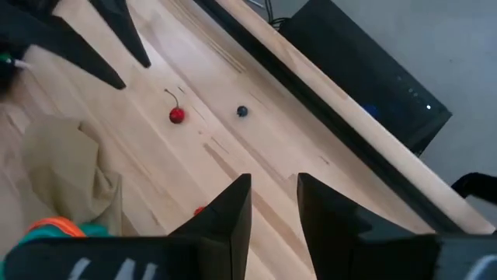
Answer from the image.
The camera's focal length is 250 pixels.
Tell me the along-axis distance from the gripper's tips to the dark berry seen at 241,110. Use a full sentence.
Depth-wise, along the approach, the dark berry seen at 241,110 lies in front of the fingers by 0.237 m.

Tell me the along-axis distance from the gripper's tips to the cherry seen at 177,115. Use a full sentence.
Depth-wise, along the approach, the cherry seen at 177,115 lies in front of the fingers by 0.261 m.

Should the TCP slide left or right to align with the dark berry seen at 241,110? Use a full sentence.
To reach the dark berry seen at 241,110, the hand has to go left.

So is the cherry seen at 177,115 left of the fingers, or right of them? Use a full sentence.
From the hand's current position, the cherry seen at 177,115 is to the left.

